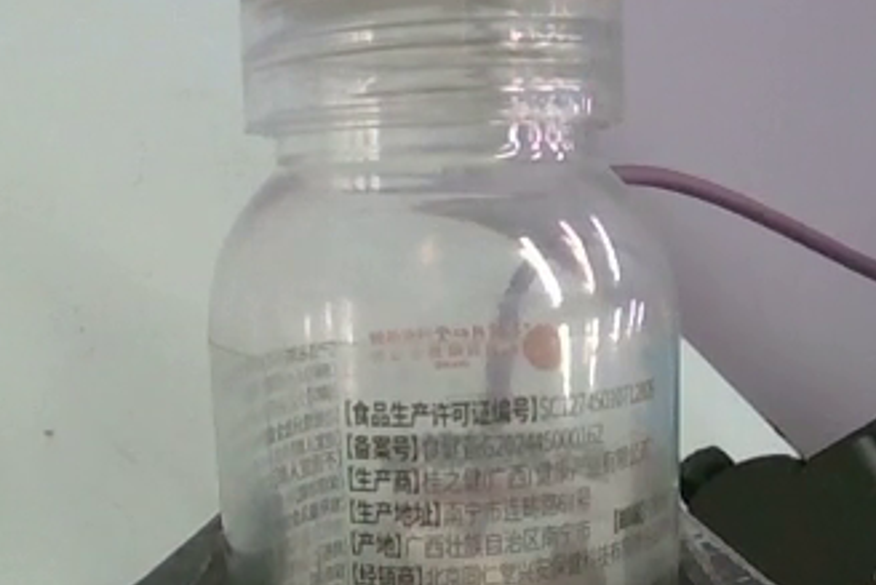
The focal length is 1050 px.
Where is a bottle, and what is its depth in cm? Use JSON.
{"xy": [444, 319], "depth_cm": 9.8}
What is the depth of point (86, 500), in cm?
45.8
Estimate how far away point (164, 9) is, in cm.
76.7
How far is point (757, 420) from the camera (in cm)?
82.1
